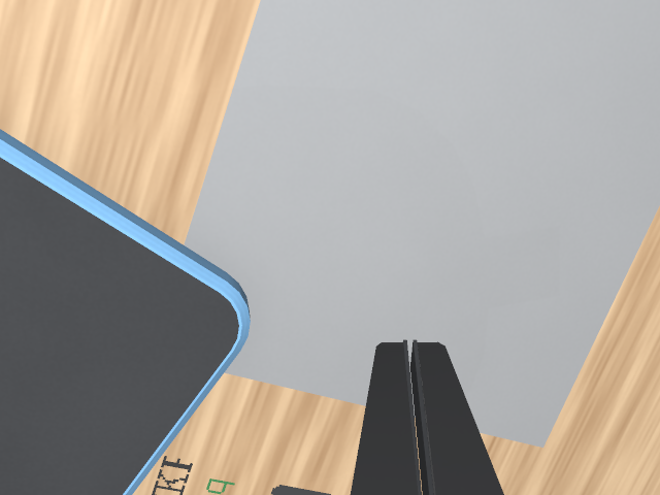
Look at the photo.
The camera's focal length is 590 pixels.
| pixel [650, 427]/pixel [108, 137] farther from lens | pixel [650, 427] |
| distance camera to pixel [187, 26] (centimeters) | 10 |
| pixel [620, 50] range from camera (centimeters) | 11 |
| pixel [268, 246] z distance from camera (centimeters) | 11 |
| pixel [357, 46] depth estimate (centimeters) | 10 |
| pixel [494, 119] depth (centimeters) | 11 |
